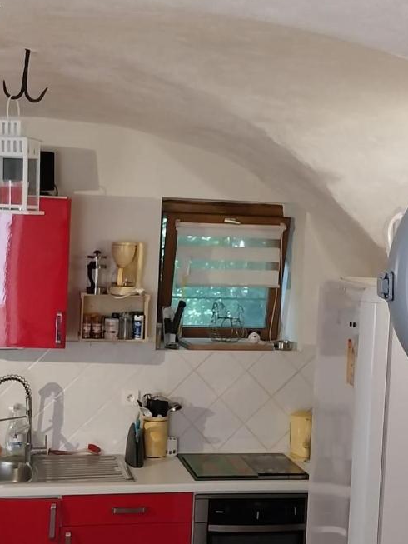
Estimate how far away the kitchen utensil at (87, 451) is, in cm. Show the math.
Edges: (48, 449), (101, 449)
Actual span ≈ 26.0 cm
Span in the image = 101 - 48 = 53 px
Focal length ≈ 820 px
Distance = focal length × actual span / span in the image = 820 × 26.0 / 53 = 402.3 cm
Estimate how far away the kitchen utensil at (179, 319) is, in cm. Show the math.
Edges: (182, 299), (174, 334)
Actual span ≈ 18.0 cm
Span in the image = √((182 - 174)² + (334 - 299)²) = 36 px
Distance = focal length × actual span / span in the image = 820 × 18.0 / 36 = 410.0 cm
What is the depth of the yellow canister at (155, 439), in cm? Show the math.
Edges: (155, 417), (156, 458)
Actual span ≈ 20.1 cm
Span in the image = √((156 - 155)² + (458 - 417)²) = 41 px
Distance = focal length × actual span / span in the image = 820 × 20.1 / 41 = 402.0 cm
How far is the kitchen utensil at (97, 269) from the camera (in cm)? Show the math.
Edges: (96, 249), (96, 293)
Actual span ≈ 21.3 cm
Span in the image = 293 - 249 = 44 px
Distance = focal length × actual span / span in the image = 820 × 21.3 / 44 = 397.0 cm
